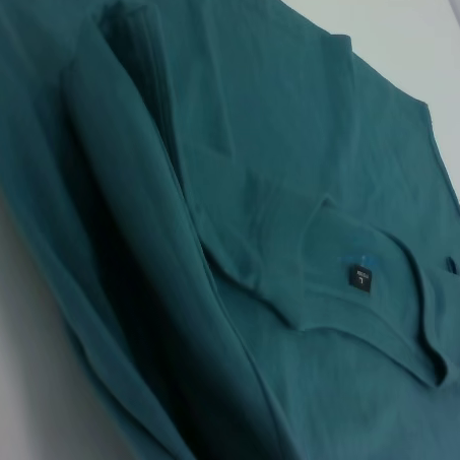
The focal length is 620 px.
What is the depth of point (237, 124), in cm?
36.6
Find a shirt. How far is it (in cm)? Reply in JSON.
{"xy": [256, 176], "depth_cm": 33.3}
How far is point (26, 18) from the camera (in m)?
0.28
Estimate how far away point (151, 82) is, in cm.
27.5
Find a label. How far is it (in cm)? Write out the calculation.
Position in the image: (359, 275)
Endpoints: (360, 264), (360, 289)
Size in the image = 289 - 264 = 25 px
Real size: about 1.5 cm
Distance = focal length * real size / size in the image = 620 * 1.5 / 25 = 37.2 cm
